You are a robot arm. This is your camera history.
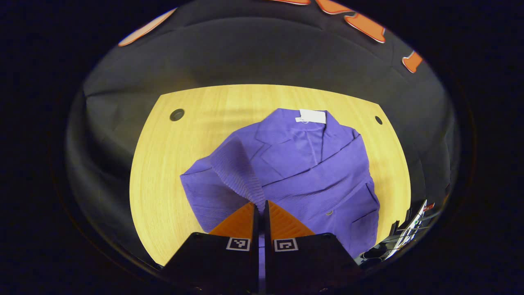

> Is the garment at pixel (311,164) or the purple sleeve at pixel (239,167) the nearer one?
the purple sleeve
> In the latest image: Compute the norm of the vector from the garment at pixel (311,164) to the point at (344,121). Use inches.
9.8 in
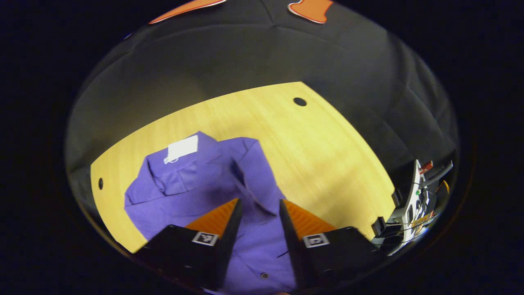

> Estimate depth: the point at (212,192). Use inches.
9.9 in
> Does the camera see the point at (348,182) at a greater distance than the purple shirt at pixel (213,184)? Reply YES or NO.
YES
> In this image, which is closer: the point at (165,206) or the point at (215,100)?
the point at (165,206)
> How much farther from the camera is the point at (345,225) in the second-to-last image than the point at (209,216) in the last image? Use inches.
5.4 in
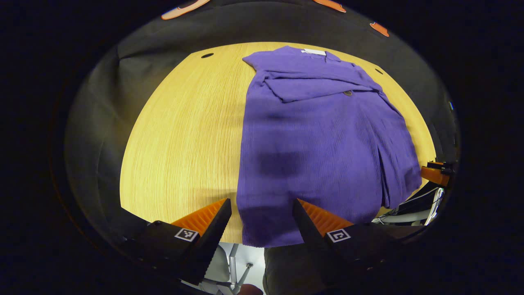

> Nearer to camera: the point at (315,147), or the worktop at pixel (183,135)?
the point at (315,147)
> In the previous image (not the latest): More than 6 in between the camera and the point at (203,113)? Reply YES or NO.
YES
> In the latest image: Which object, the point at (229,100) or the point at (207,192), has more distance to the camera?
the point at (229,100)
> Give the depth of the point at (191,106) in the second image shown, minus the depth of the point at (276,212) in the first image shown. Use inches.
10.0 in
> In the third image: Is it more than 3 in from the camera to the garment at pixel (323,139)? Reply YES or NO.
YES
